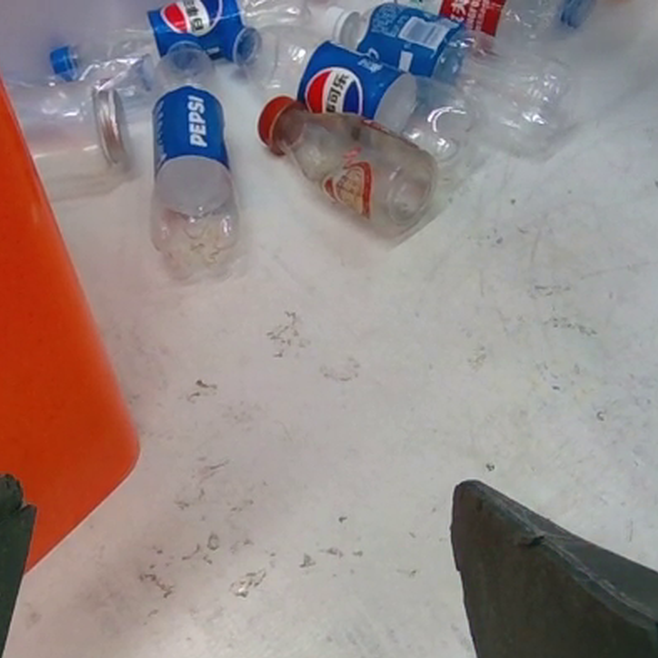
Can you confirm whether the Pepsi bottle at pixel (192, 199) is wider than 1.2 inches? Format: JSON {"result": true}
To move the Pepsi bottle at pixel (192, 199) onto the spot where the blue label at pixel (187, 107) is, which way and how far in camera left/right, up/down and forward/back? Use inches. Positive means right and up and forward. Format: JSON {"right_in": -0.2, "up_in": 3.0, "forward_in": 1.0}
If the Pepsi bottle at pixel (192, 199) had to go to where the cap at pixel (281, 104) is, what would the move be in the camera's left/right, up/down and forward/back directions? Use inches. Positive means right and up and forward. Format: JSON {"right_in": 2.5, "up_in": 3.5, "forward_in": 2.2}
